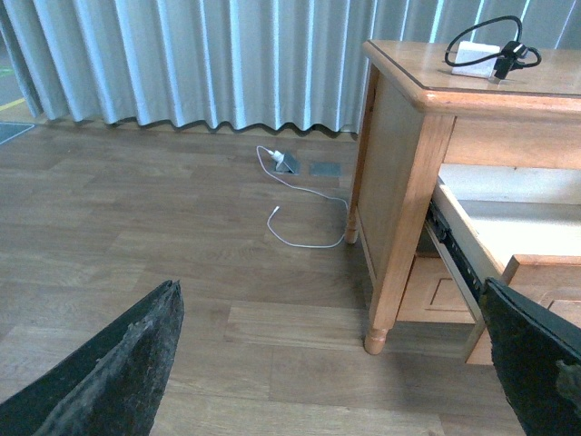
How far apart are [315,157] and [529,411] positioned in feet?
4.814

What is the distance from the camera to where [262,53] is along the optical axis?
1.515m

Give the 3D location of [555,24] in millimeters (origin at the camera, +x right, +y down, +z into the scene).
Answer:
(1026, -769, 1393)

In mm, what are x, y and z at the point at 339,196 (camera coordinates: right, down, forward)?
(167, -92, 1246)

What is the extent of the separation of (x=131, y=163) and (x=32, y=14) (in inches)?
28.56

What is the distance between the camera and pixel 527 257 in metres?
0.307

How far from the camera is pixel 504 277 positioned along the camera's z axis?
321mm

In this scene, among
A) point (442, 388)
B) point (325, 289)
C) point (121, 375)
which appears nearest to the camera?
point (121, 375)

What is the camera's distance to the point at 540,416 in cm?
7.7

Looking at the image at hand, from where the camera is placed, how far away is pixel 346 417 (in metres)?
0.610

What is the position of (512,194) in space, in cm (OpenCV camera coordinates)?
(37.1, -4.8, 60.0)

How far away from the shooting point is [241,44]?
1489 mm

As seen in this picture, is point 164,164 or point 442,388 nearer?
point 442,388

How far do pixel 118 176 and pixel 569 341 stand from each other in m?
1.419

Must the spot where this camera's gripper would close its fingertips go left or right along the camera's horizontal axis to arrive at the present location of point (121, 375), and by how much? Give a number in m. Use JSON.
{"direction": "left", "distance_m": 0.042}

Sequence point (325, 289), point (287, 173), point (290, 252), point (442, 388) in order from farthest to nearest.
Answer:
1. point (287, 173)
2. point (290, 252)
3. point (325, 289)
4. point (442, 388)

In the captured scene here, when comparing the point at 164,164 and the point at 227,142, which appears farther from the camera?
the point at 227,142

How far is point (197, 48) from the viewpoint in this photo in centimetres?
148.6

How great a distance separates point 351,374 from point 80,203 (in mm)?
979

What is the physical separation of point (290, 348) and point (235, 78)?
121.3cm

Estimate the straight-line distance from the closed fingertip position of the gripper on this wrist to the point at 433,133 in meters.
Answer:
0.393

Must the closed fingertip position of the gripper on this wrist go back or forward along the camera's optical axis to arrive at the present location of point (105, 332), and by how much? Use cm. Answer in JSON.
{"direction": "back", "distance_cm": 2.8}

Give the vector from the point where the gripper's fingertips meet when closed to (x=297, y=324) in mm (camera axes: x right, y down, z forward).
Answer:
(6, 196, 675)

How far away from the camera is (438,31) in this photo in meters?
1.429

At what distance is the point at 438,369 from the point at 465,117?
48.9cm

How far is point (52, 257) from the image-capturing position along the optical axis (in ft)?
3.054

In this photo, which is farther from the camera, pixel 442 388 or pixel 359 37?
pixel 359 37
